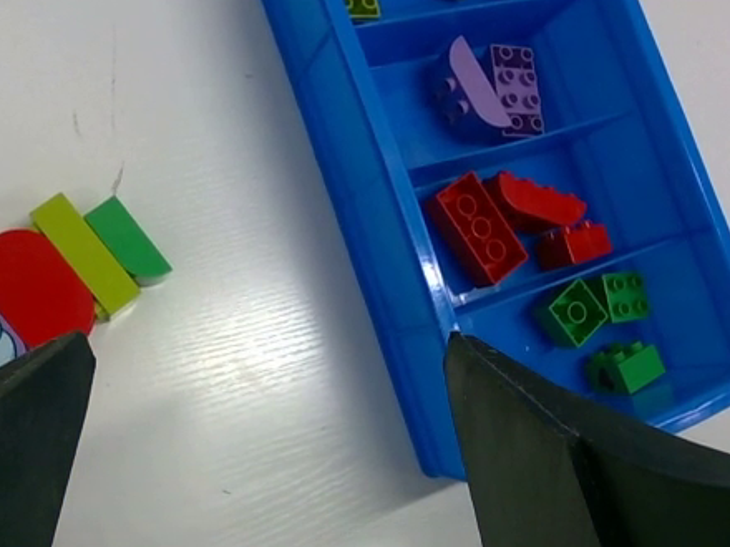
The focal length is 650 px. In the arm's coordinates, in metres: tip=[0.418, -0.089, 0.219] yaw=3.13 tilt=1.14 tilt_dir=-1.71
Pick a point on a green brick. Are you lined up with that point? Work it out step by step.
Green brick: pixel (622, 367)
Going straight down, the gripper lands at: (175, 399)
Gap right in the image ≈ 0.263 m
Gap up in the image ≈ 0.019 m
Image right, in the arm's axes = (cos(yaw), sin(yaw)) = (cos(3.13), sin(3.13)) = (-1.000, 0.012)
Image up, in the arm's axes = (-sin(yaw), cos(yaw)) = (-0.012, -1.000)
Move = gap right × image right + gap up × image up = 0.263 × (-1.000, 0.012) + 0.019 × (-0.012, -1.000) = (-0.263, -0.016) m
Goal = tip + move = (0.418, -0.089) + (-0.263, -0.016) = (0.155, -0.105) m
Distance to move = √((-0.263)² + (-0.016)²) = 0.263 m
Lined up (within 0.02 m)? 0.263 ≥ 0.02, so no
